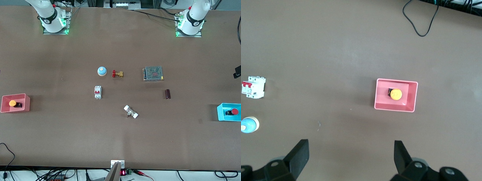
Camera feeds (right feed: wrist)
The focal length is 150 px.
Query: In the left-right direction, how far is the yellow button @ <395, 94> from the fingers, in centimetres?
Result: Estimate: 12.9 cm to the right.
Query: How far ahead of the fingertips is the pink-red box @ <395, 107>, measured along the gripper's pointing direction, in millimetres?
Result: Around 386 mm to go.
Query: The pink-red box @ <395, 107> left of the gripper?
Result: No
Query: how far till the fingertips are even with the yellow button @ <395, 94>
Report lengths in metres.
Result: Roughly 0.338 m ahead of the tips.
